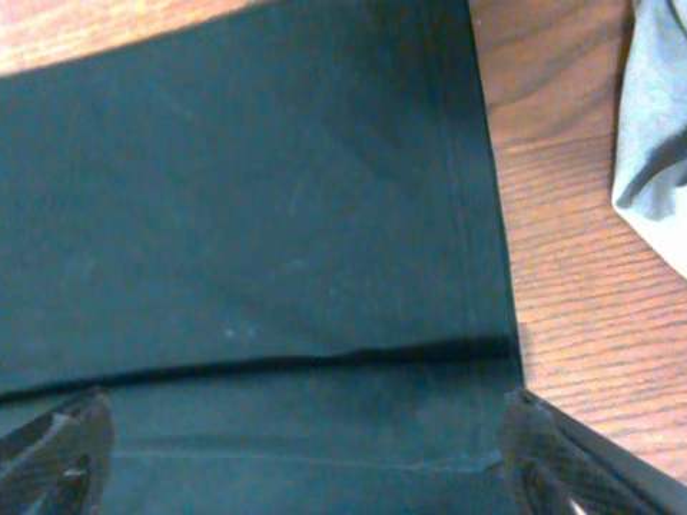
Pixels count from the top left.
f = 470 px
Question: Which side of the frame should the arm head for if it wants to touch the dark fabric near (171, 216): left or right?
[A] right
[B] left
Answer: B

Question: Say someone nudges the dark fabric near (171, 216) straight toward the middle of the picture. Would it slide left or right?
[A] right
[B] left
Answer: A

